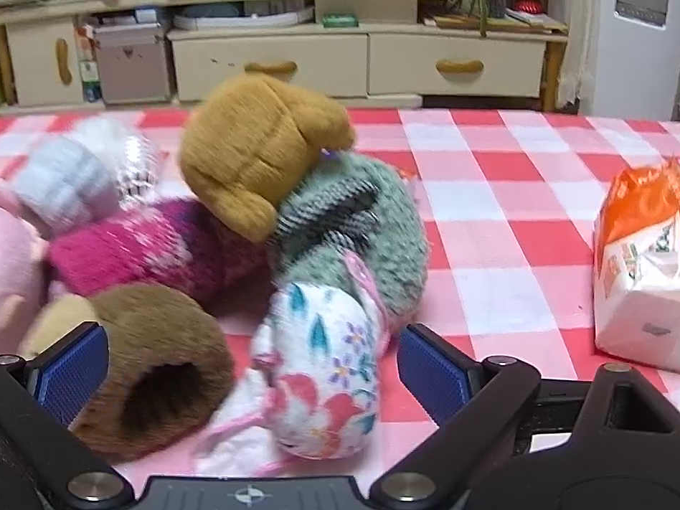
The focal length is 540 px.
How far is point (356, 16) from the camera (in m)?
1.293
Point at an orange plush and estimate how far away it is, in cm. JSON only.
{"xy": [258, 134], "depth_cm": 22.2}
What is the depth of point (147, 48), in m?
1.318
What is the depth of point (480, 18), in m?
1.241
